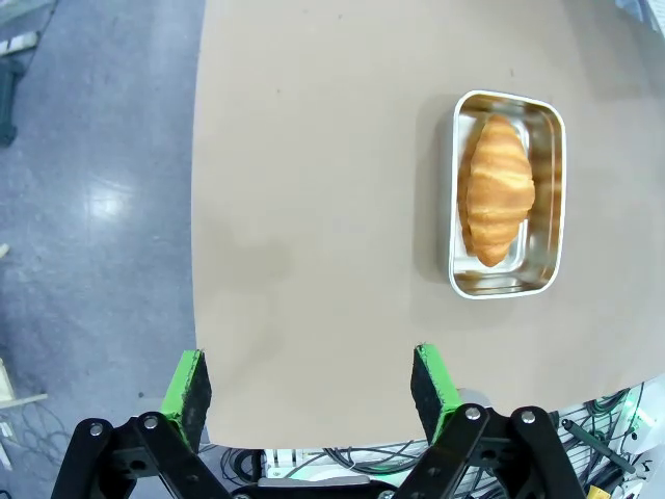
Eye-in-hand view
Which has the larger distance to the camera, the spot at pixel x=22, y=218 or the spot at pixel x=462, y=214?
spot at pixel x=22, y=218
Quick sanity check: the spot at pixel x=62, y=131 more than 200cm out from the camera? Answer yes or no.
no
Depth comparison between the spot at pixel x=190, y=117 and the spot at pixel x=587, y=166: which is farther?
spot at pixel x=190, y=117
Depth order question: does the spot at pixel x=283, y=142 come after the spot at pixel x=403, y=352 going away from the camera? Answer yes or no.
no
